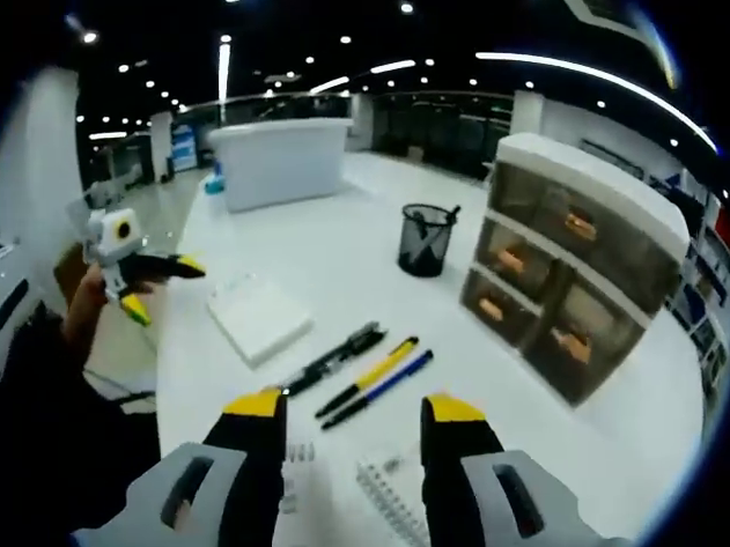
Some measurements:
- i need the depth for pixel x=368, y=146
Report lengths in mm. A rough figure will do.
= 5697
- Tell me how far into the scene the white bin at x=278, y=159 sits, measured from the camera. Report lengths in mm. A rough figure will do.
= 571
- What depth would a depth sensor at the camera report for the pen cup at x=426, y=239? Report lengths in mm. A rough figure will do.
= 349
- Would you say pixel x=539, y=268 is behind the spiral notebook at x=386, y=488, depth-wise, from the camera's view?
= Yes.
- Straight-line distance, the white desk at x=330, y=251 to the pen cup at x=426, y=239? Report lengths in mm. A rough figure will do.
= 178
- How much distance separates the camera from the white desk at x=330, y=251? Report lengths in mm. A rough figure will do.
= 440
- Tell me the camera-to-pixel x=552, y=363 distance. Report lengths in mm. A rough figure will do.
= 201
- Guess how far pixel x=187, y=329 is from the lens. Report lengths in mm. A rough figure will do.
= 259
